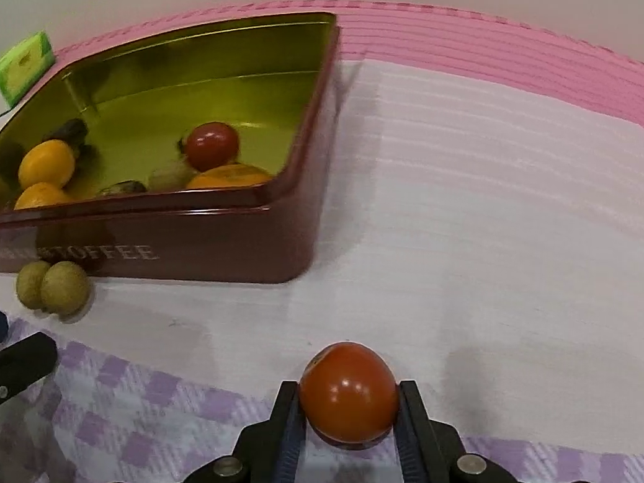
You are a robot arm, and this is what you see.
[request] Does the red tomato measure wider than 1 cm across? Answer yes or no.
[reply] Yes.
[request] I'd like to know the distance between the tin at pixel column 201, row 241 and the red tomato at pixel column 349, row 399. (Unit: cm)
[reply] 7.8 cm.
[request] Can you tell me which is farther away, the red tomato or the tin?
[reply] The tin.
